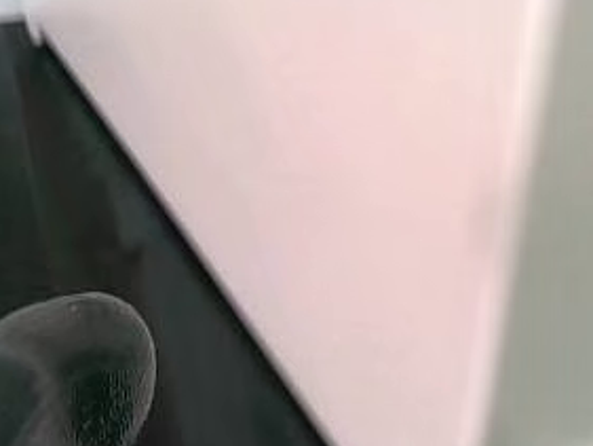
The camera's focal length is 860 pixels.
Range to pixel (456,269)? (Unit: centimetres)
Its depth is about 15.2 cm.

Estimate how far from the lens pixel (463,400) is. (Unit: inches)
Looks like 6.4 in.

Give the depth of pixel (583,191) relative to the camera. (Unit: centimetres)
Around 14.0 cm.

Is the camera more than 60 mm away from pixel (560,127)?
Yes

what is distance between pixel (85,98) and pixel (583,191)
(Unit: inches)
Roughly 14.1 in.

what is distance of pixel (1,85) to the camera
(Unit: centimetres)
Pixel (1,85) sits about 47.5 cm away.

